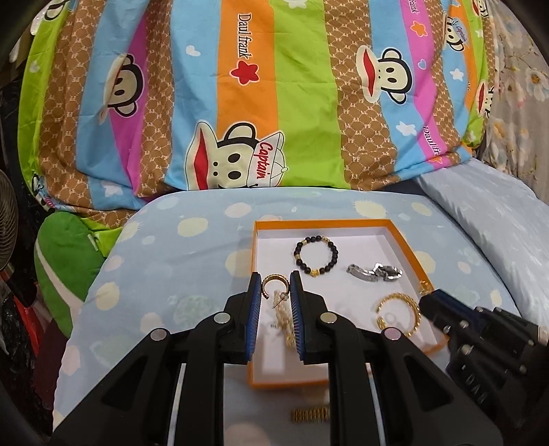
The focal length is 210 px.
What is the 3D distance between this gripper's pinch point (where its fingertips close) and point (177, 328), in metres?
0.139

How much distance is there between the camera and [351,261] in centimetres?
26.3

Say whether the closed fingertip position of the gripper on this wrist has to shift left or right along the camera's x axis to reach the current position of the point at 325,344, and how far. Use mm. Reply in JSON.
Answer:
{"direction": "right", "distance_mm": 18}

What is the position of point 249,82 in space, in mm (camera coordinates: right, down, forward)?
(-55, -310, 390)

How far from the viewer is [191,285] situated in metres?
0.231

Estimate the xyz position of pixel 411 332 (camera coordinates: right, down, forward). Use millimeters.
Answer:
(150, 120, 171)

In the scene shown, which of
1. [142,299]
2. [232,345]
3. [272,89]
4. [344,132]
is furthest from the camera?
[344,132]

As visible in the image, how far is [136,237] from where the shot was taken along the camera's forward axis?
0.294 m

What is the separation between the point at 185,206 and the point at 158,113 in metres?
0.292

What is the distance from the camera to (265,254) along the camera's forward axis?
275 millimetres

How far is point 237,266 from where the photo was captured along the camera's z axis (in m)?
0.258

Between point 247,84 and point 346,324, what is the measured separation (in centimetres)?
47.6

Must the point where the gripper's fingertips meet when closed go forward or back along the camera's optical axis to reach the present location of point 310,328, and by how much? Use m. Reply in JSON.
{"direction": "back", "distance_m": 0.059}

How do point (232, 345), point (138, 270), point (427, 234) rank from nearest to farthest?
point (232, 345)
point (138, 270)
point (427, 234)

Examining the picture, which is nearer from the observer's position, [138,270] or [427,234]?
[138,270]

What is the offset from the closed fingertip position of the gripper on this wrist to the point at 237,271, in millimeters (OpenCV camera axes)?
(-44, 25, 120)

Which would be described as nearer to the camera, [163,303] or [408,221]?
[163,303]

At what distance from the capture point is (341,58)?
404 millimetres

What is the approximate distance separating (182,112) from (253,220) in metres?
0.300

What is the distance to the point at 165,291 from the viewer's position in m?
0.221

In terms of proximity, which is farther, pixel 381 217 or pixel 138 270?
pixel 381 217

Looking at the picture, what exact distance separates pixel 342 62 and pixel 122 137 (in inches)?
23.49

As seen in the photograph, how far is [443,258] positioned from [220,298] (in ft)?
1.102

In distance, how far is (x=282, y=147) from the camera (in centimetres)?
43.0

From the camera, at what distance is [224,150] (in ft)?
1.323

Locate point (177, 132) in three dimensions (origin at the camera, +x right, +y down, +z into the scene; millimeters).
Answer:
(-215, -201, 405)

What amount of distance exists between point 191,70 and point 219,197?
0.963ft
